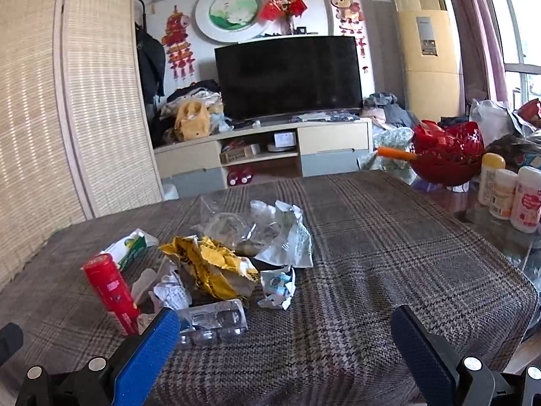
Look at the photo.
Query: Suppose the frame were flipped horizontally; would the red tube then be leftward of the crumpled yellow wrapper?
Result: no
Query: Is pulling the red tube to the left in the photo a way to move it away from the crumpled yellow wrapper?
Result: yes
